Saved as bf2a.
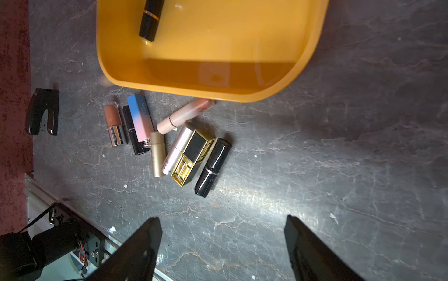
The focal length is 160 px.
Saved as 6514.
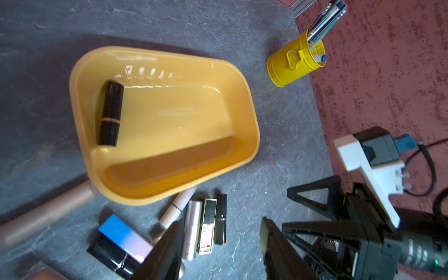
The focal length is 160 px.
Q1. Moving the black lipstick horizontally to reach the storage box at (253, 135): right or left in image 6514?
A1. right

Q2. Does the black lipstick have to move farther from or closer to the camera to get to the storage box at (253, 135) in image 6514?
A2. farther

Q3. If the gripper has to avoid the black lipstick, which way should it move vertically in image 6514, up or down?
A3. down

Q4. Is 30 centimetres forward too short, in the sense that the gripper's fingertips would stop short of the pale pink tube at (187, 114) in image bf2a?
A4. no

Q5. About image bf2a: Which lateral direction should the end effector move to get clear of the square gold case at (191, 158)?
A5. right

